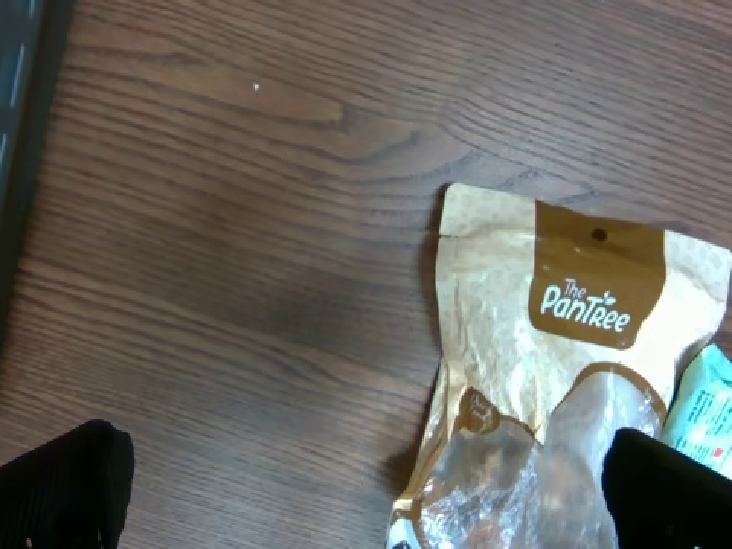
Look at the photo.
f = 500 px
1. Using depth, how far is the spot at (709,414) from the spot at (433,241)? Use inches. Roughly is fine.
approx. 6 in
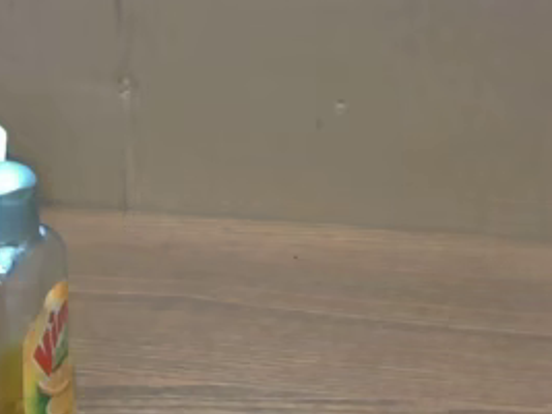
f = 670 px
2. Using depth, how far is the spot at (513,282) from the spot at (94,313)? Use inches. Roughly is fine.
approx. 13 in
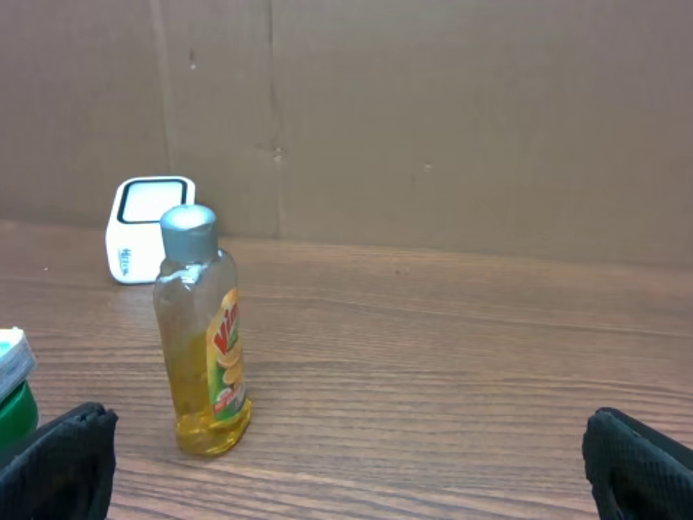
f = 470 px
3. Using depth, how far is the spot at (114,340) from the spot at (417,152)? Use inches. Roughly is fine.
approx. 15 in
